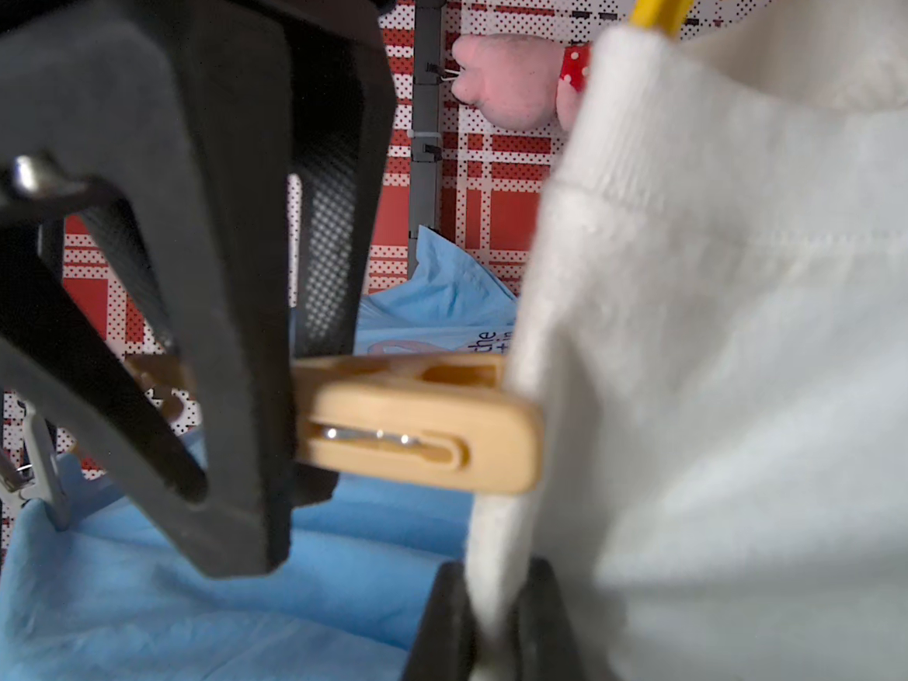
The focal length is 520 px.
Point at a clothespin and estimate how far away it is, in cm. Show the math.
Pixel: (422, 425)
Edges: (297, 423), (540, 423)
Size in pixels = 540 - 297 = 243 px
True size ≈ 3.7 cm
Depth = focal length × true size / size in pixels = 520 × 3.7 / 243 = 7.9 cm
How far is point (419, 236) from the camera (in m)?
0.543
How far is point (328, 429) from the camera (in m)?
0.080
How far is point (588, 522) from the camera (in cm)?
8.7
